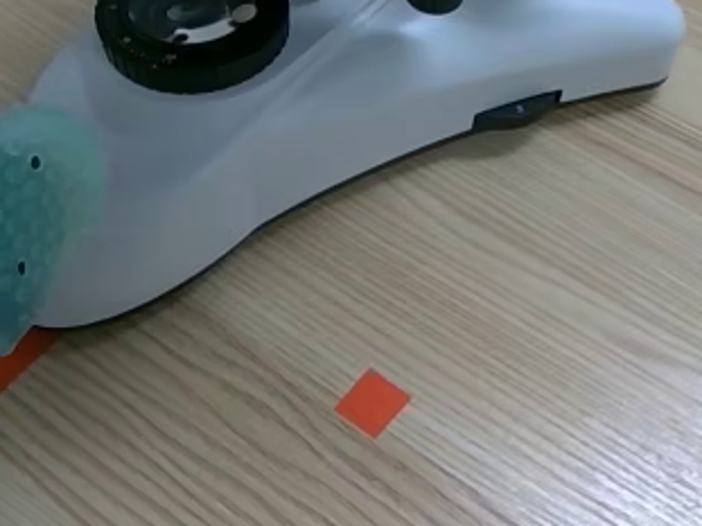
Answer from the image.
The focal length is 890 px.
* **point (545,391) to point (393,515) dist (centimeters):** 7.0
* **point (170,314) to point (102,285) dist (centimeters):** 3.6
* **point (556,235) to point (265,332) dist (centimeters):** 12.3
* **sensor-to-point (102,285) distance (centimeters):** 31.7
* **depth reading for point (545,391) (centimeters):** 32.7
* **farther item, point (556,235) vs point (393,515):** point (556,235)
